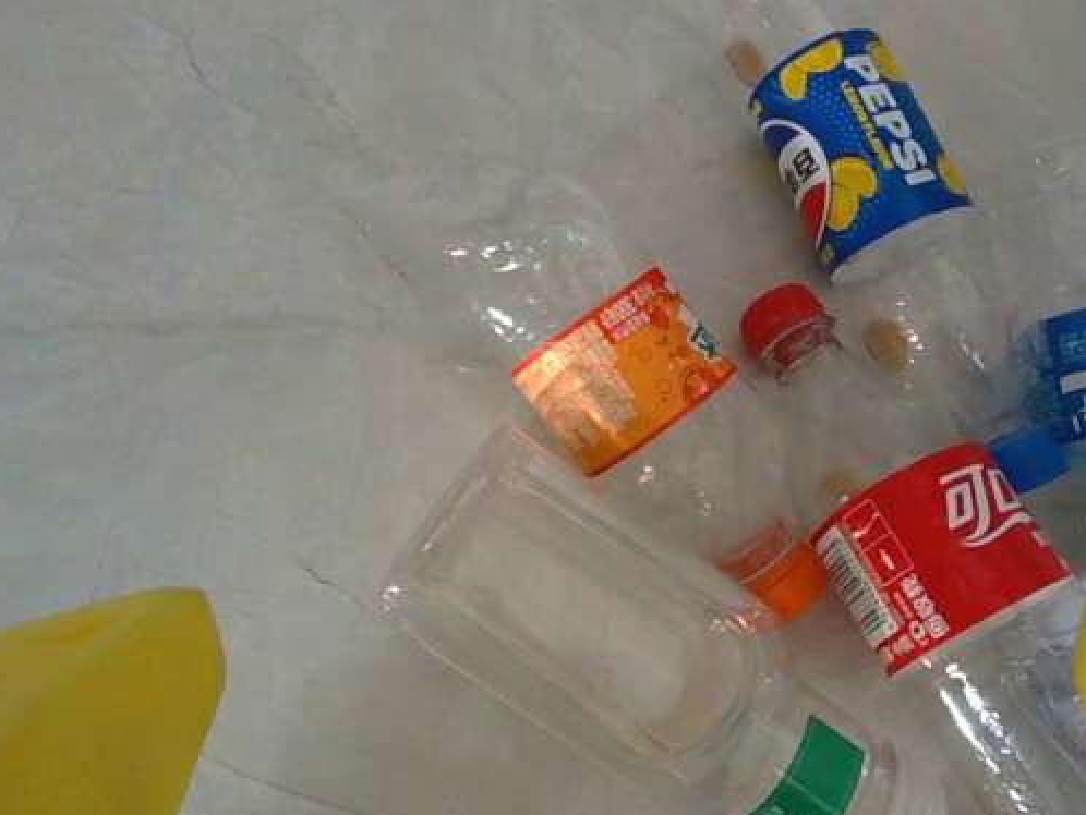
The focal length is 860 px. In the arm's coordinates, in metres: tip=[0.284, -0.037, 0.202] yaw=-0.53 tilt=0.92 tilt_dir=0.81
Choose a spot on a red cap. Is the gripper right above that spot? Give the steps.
Red cap: pixel (790, 306)
Where the gripper would land: (487, 677)
Offset right in the picture ≈ 0.097 m
Offset up in the picture ≈ 0.118 m
Picture right, in the arm's axes = (cos(yaw), sin(yaw)) = (cos(-0.53), sin(-0.53)) = (0.863, -0.506)
Picture up, in the arm's axes = (-sin(yaw), cos(yaw)) = (0.506, 0.863)
Move = offset right × picture right + offset up × picture up = 0.097 × (0.863, -0.506) + 0.118 × (0.506, 0.863) = (0.143, 0.053) m
New position = tip + move = (0.284, -0.037) + (0.143, 0.053) = (0.427, 0.016) m
Length of the move = √(0.143² + 0.053²) = 0.153 m
Lined up (within 0.02 m)? 0.153 ≥ 0.02, so no
